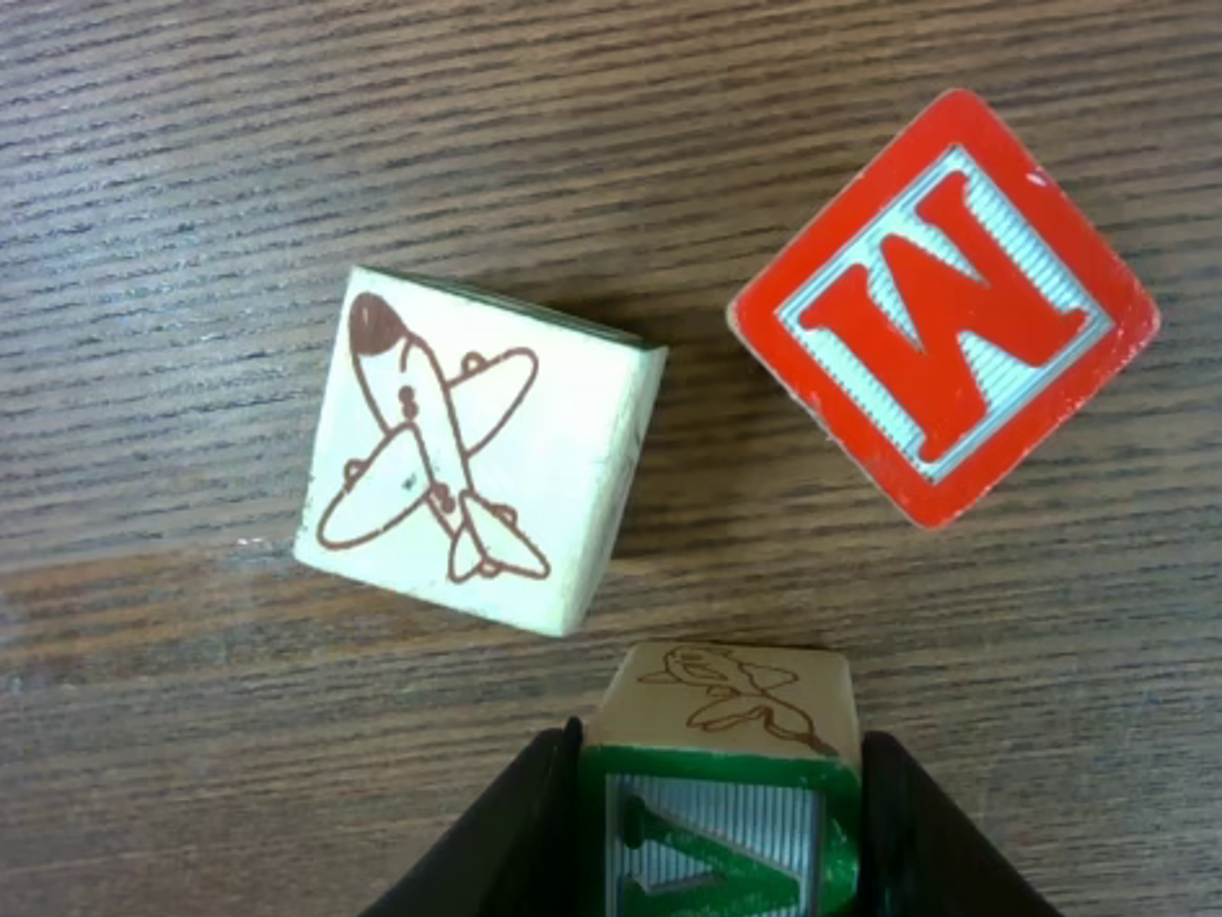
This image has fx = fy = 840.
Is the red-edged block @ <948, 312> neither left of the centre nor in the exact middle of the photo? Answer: Yes.
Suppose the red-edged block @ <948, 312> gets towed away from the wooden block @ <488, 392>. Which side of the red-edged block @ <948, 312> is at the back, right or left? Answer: Left.
